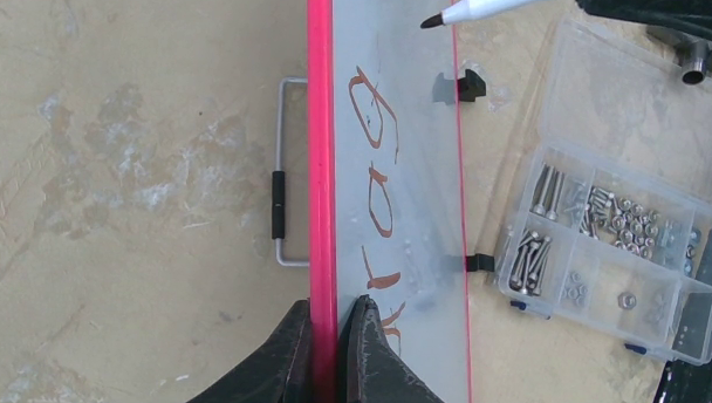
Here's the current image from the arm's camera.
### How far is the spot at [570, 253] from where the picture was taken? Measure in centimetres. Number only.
41.7

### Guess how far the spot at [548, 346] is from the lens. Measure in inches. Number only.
16.7

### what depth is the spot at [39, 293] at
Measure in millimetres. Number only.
360

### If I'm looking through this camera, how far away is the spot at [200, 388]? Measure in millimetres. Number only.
368

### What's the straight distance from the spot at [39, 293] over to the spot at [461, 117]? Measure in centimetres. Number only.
36.1

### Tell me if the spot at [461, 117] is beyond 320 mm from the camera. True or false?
True.

